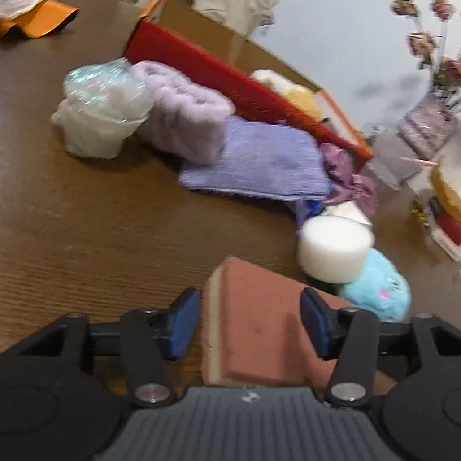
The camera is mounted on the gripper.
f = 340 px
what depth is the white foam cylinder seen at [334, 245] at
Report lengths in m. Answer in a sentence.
The white foam cylinder seen at [334, 245] appears at a camera distance of 0.260 metres.
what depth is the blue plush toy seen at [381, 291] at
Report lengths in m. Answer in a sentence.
The blue plush toy seen at [381, 291] appears at a camera distance of 0.269 metres.
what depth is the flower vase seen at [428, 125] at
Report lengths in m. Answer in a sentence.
The flower vase seen at [428, 125] appears at a camera distance of 0.775 metres.
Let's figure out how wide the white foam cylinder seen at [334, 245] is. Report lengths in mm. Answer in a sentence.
Side to side, the width of the white foam cylinder seen at [334, 245] is about 58 millimetres.
